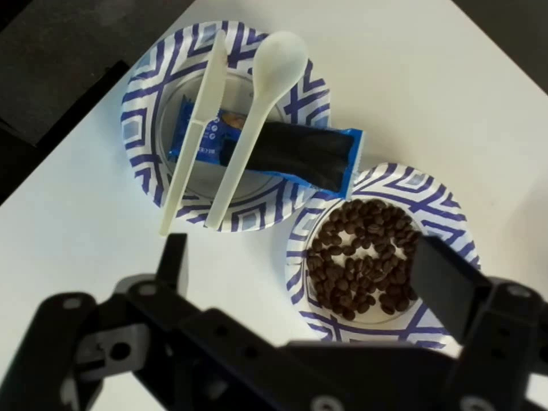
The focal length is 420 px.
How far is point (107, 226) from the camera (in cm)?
31.1
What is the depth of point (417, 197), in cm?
32.3
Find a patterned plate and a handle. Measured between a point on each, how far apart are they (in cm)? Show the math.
Patterned plate: at (165, 79), depth ≈ 29.6 cm
Handle: at (259, 107), depth ≈ 28.3 cm
Difference across the image ≈ 6.9 cm
Depth difference = 29.6 − 28.3 = 1.3 cm
Distance = √(difference across the image² + depth difference²) = √(6.9² + 1.3²) = 7.0 cm
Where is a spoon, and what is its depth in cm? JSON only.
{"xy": [282, 55], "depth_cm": 28.9}
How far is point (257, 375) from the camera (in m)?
0.077
